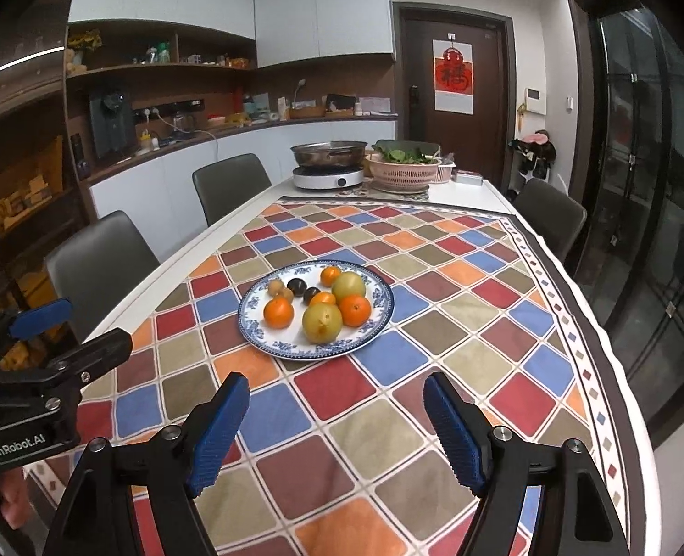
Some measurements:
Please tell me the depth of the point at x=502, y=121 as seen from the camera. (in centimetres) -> 183.3 centimetres
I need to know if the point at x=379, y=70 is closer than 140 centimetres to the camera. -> No
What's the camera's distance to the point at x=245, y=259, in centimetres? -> 53.5 centimetres
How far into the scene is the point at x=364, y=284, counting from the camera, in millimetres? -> 389 millimetres
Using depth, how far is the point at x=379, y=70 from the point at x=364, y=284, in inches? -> 84.0 inches
